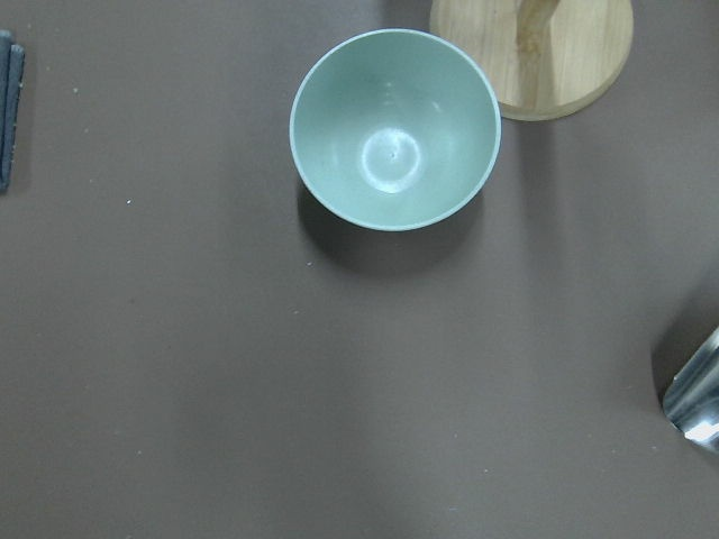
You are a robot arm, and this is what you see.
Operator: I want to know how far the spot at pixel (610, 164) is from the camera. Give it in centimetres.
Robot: Approximately 37.9 centimetres.
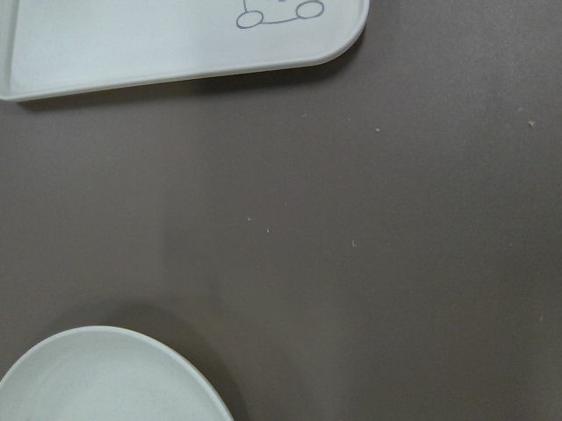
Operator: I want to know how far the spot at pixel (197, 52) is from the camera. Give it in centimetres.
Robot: Approximately 28.1 centimetres.
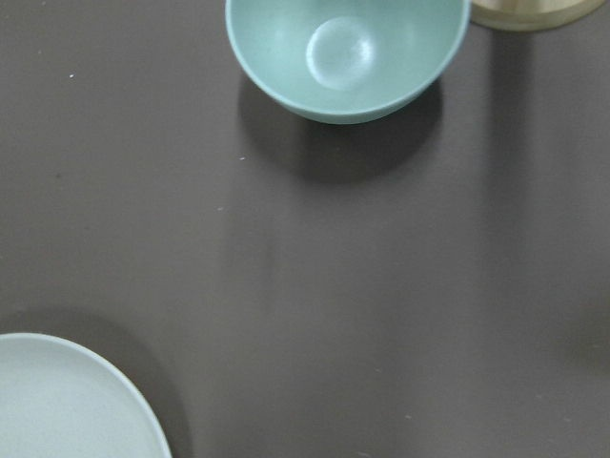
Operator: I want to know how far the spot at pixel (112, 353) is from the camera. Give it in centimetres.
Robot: Approximately 28.5 centimetres.
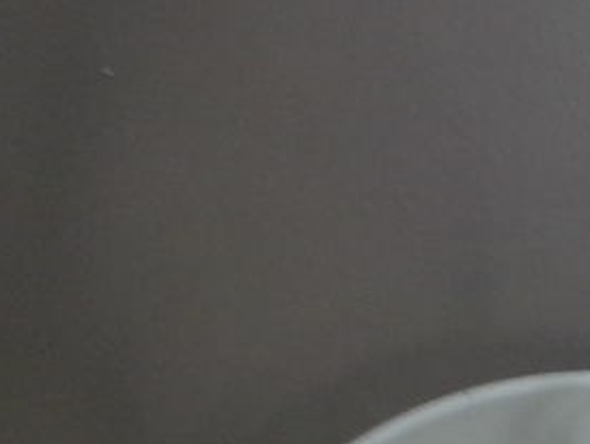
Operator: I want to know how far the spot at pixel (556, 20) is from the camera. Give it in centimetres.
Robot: Approximately 23.9 centimetres.
